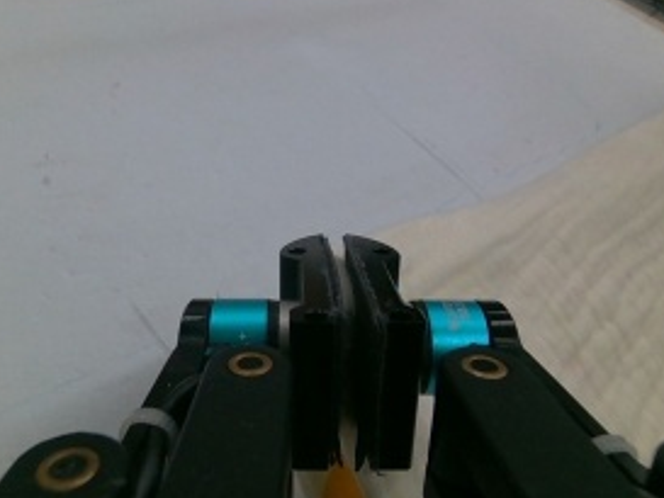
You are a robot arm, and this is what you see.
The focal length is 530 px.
Taking depth into account, the point at [159, 154] and the point at [439, 159] are 11.9 cm apart.
Along the camera's viewing axis, the point at [657, 436] is 16.7 cm out.
The straight-line distance between the point at [380, 61] and the point at [27, 142] is 18.1 cm.
